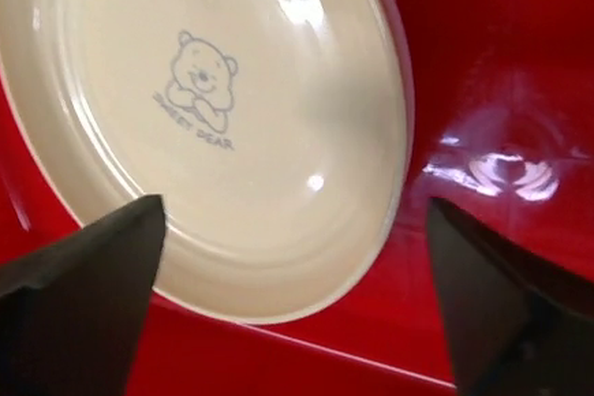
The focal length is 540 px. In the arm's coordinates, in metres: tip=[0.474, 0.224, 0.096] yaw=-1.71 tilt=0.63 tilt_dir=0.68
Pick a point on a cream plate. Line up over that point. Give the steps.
Cream plate: pixel (190, 19)
Spot straight below the gripper: (358, 145)
Error right in the picture ≈ -0.076 m
Error up in the picture ≈ 0.033 m
Picture right, in the arm's axes = (cos(yaw), sin(yaw)) = (cos(-1.71), sin(-1.71)) = (-0.139, -0.990)
Picture up, in the arm's axes = (-sin(yaw), cos(yaw)) = (0.990, -0.139)
Move = error right × picture right + error up × picture up = -0.076 × (-0.139, -0.990) + 0.033 × (0.990, -0.139) = (0.043, 0.071) m
Goal = tip + move = (0.474, 0.224) + (0.043, 0.071) = (0.517, 0.295) m
Distance to move = √(0.043² + 0.071²) = 0.083 m
Lined up already (within 0.02 m)? 0.083 ≥ 0.02, so no
